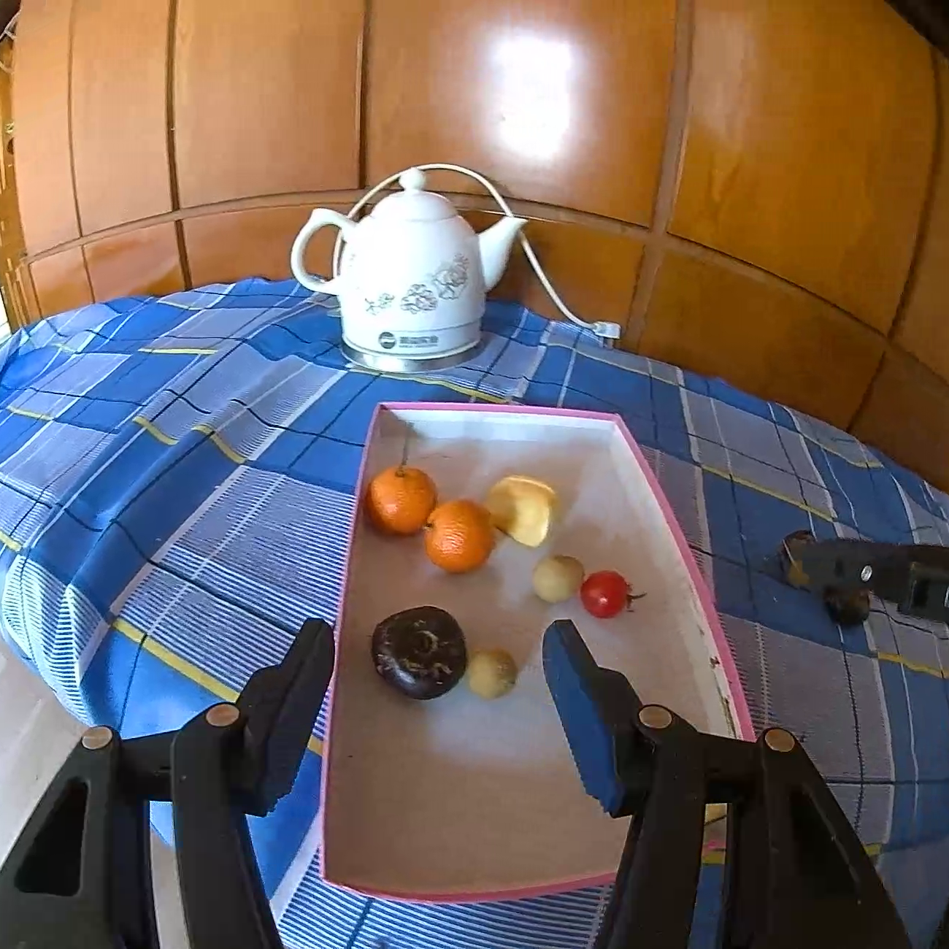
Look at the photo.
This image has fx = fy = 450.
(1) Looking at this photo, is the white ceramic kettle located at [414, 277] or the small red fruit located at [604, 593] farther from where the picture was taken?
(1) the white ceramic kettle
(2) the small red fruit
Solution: (1) the white ceramic kettle
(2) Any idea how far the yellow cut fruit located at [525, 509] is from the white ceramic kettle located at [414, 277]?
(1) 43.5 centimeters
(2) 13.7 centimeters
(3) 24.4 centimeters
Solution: (3) 24.4 centimeters
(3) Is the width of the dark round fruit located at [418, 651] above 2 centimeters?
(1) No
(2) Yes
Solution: (2) Yes
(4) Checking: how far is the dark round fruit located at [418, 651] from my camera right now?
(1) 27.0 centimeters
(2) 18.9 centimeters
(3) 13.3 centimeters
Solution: (2) 18.9 centimeters
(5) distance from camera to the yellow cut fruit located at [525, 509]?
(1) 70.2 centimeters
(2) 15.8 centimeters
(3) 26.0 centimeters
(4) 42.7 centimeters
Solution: (3) 26.0 centimeters
